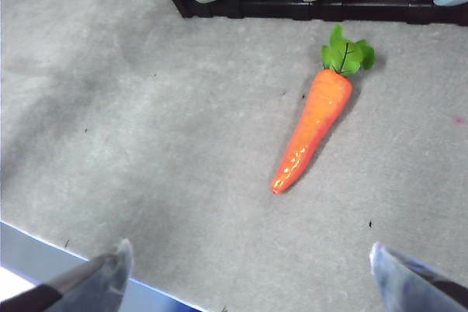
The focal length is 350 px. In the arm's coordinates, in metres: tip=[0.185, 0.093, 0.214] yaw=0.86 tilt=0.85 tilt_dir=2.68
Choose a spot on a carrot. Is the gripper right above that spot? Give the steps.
Carrot: at (312, 129)
Spot straight below the gripper: (312, 311)
Gap right in the picture ≈ 0.013 m
Gap up in the picture ≈ 0.170 m
Picture right, in the arm's axes = (cos(yaw), sin(yaw)) = (cos(0.86), sin(0.86)) = (0.652, 0.758)
Picture up, in the arm's axes = (-sin(yaw), cos(yaw)) = (-0.758, 0.652)
Move = gap right × picture right + gap up × picture up = 0.013 × (0.652, 0.758) + 0.170 × (-0.758, 0.652) = (-0.120, 0.121) m
New position = tip + move = (0.185, 0.093) + (-0.120, 0.121) = (0.065, 0.214) m
Distance to move = √((-0.120)² + 0.121²) = 0.170 m
Lined up (within 0.02 m)? 0.170 ≥ 0.02, so no
